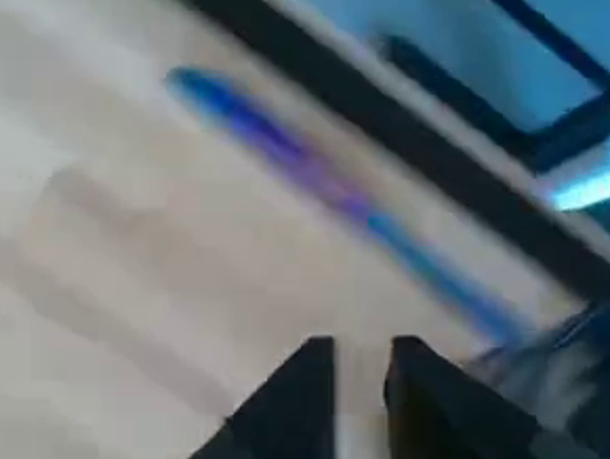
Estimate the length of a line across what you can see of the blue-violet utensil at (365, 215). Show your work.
True size: about 20.4 cm
Endpoints: (179, 68), (521, 338)
Size in the image = sqrt((521 - 179)^2 + (338 - 68)^2) = 436 px
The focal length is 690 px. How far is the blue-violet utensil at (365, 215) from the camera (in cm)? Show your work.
Depth = focal length * true size / size in the image = 690 * 20.4 / 436 = 32.3 cm
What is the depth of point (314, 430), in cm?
7.3
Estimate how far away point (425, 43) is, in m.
1.433
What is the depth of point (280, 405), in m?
0.079
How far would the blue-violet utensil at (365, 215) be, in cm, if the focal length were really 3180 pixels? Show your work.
Depth = focal length * true size / size in the image = 3180 * 20.4 / 436 = 148.8 cm
